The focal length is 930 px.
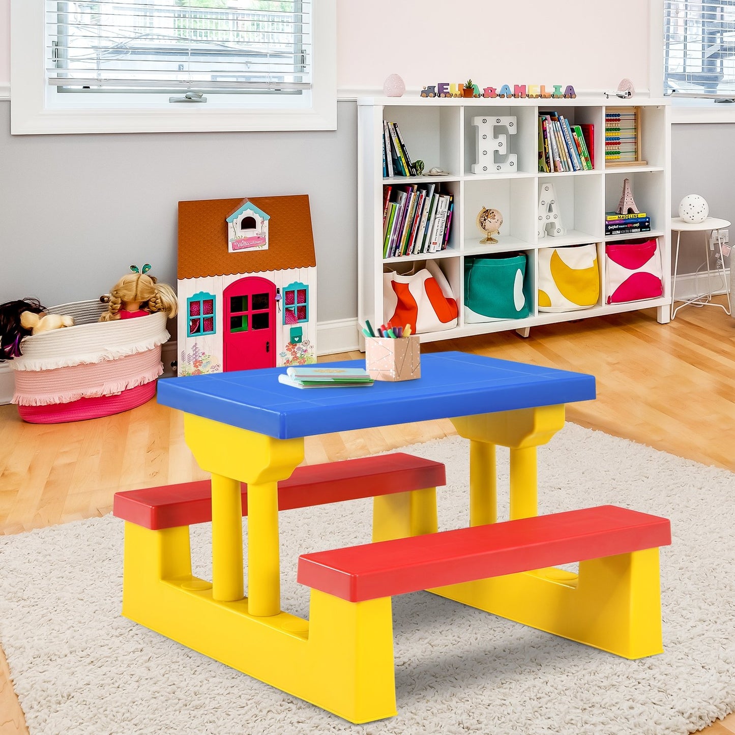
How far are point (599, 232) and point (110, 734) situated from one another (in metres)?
3.24

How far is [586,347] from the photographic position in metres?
3.81

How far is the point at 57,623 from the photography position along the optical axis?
1614 mm

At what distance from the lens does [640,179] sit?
4.27 meters

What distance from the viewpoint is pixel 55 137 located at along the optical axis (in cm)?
311

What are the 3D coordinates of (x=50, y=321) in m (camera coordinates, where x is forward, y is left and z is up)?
(2.90, 0.99, 0.14)

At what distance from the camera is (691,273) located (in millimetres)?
4688

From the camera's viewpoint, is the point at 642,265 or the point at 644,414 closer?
the point at 644,414

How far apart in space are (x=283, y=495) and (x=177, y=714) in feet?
1.36

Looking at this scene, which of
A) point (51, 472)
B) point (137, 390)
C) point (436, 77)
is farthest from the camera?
point (436, 77)

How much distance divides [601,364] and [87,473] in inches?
77.8

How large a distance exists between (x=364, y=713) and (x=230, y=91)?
269 centimetres

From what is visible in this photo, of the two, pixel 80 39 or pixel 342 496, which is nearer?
pixel 342 496

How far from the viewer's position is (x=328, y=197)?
3.64 metres

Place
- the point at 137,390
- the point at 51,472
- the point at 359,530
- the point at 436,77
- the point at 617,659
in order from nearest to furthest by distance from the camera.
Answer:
the point at 617,659, the point at 359,530, the point at 51,472, the point at 137,390, the point at 436,77

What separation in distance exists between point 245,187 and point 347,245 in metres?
0.47

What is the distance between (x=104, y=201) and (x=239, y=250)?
0.49 meters

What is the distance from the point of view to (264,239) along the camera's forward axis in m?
3.38

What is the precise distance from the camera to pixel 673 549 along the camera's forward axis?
6.16ft

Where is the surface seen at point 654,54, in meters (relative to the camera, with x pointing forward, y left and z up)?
(4.34, -1.34, 1.47)

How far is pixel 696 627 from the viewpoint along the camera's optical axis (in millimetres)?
1554

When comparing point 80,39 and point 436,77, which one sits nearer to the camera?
point 80,39

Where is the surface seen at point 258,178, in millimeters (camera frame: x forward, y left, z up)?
(3498, 412, 715)
